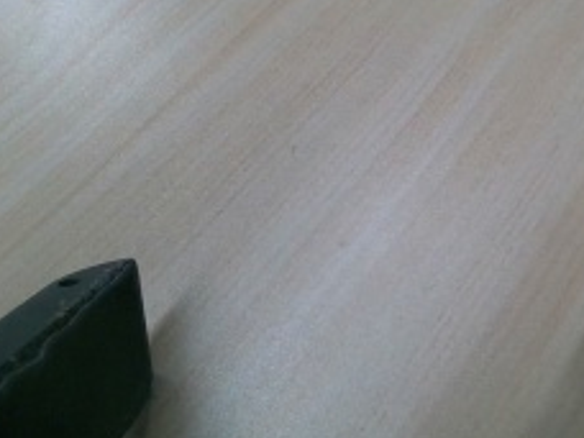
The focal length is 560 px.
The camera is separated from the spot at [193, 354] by 0.104 m.
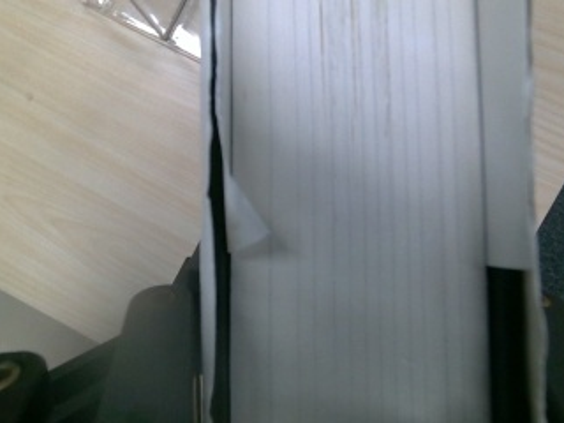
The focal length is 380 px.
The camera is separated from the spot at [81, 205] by 0.303 m.
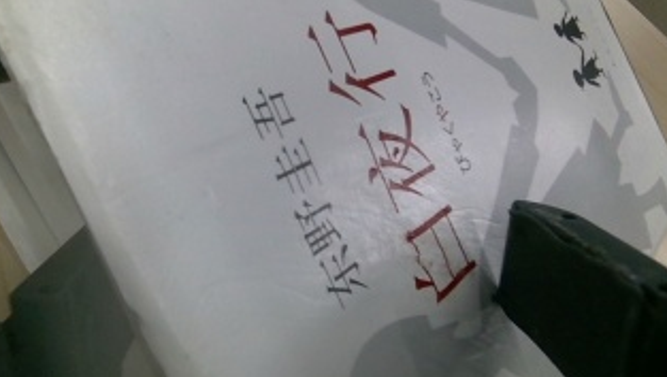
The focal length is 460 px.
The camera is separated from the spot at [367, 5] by 0.088 m.
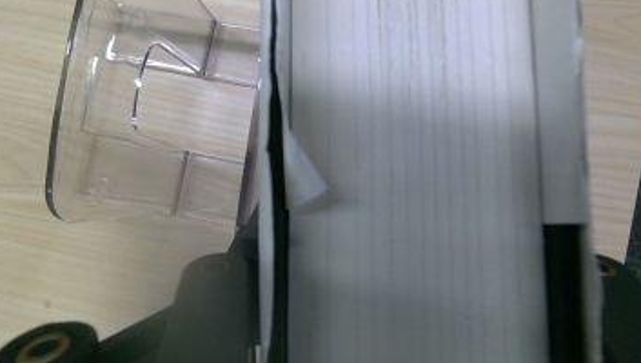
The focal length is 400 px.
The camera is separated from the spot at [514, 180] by 0.063 m.
